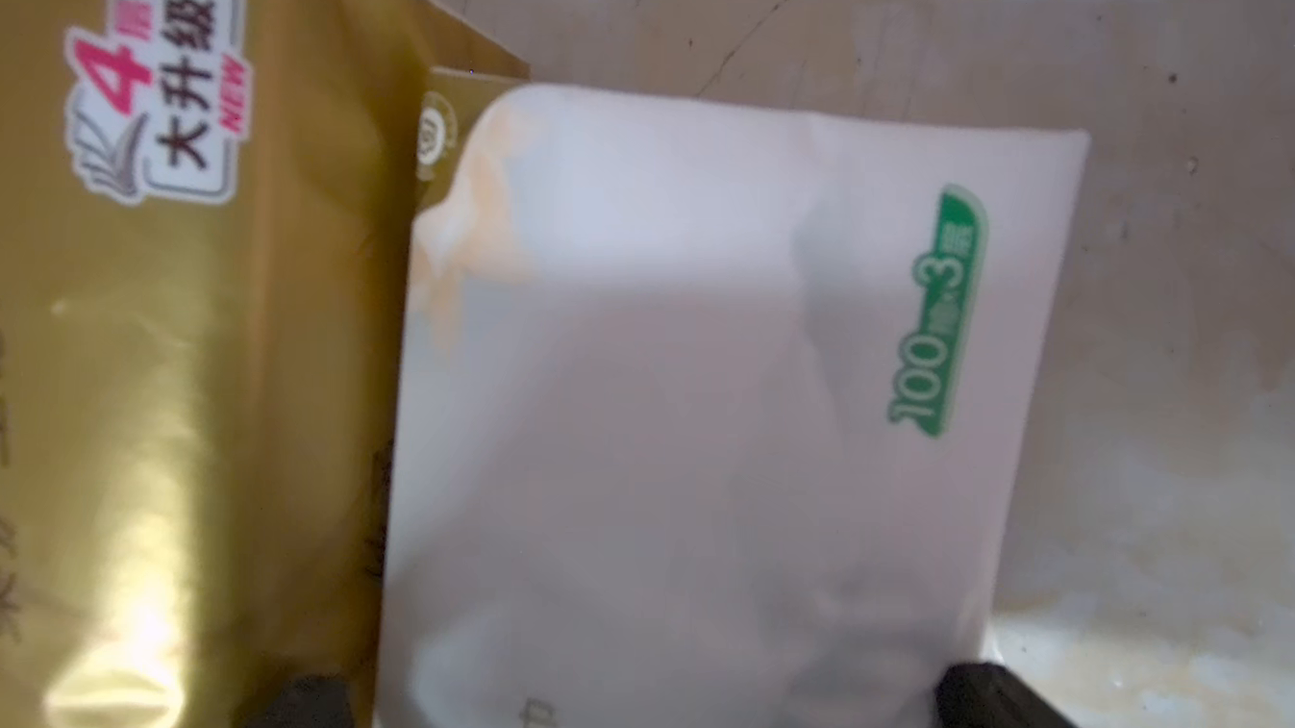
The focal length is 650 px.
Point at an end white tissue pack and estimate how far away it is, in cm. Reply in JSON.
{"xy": [727, 318], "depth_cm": 8.5}
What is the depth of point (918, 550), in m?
0.086
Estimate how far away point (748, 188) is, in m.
0.082
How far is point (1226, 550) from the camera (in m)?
0.122
